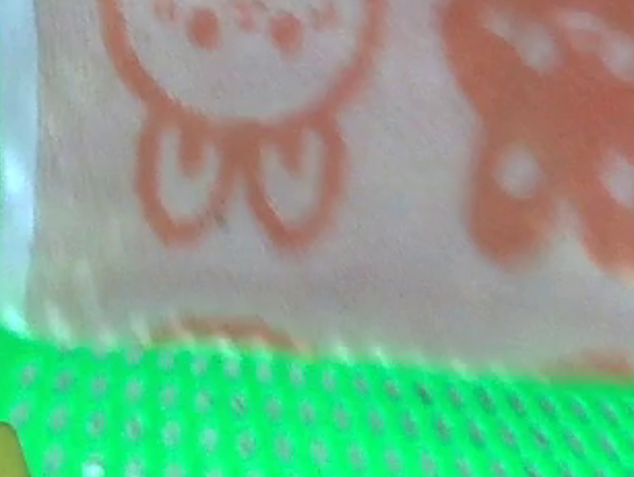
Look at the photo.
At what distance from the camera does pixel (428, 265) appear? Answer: 147 mm
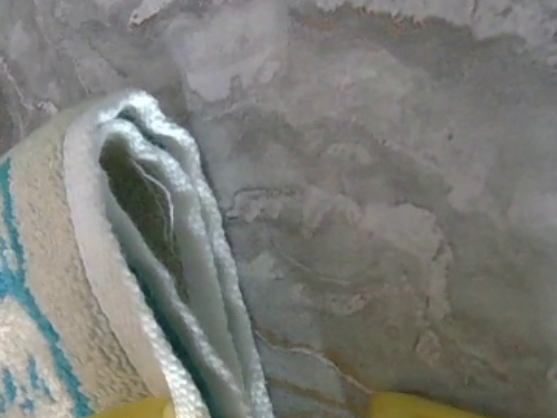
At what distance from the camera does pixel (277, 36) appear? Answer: 98 mm
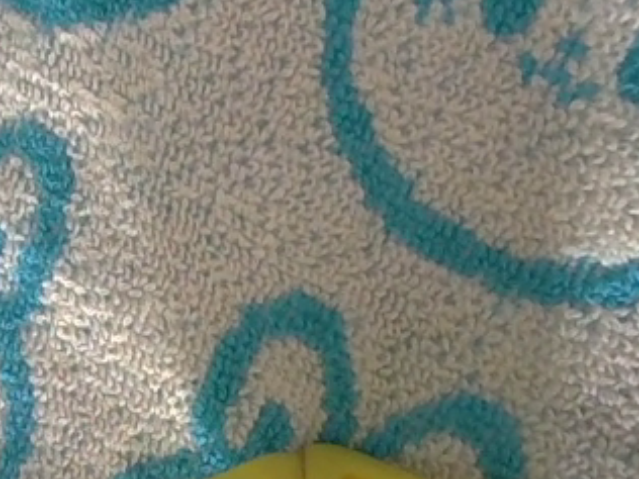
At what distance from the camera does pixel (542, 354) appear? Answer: 88 mm
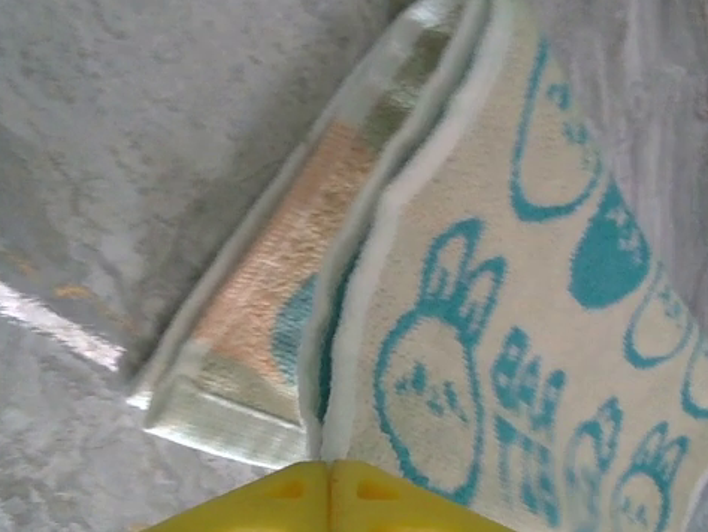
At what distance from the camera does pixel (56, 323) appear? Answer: 120 mm
